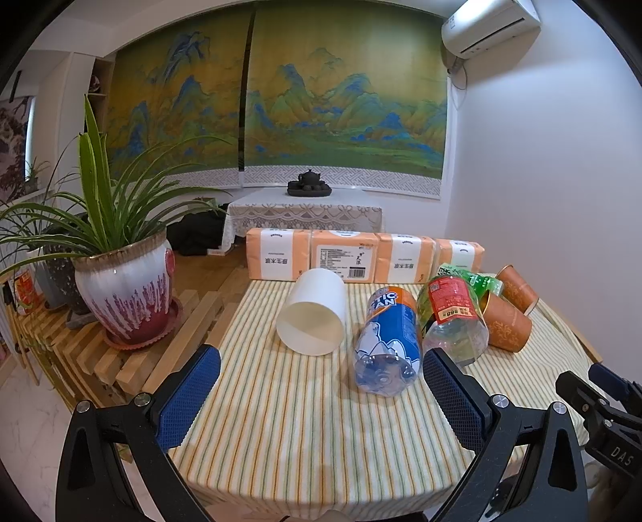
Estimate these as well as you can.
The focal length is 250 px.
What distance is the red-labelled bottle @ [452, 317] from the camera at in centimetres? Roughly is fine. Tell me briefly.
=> Approximately 23 centimetres.
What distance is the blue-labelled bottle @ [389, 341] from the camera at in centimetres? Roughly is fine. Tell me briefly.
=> Approximately 21 centimetres.
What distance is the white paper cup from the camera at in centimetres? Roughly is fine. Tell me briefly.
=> Approximately 25 centimetres.
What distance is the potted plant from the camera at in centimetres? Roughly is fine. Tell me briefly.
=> Approximately 22 centimetres.
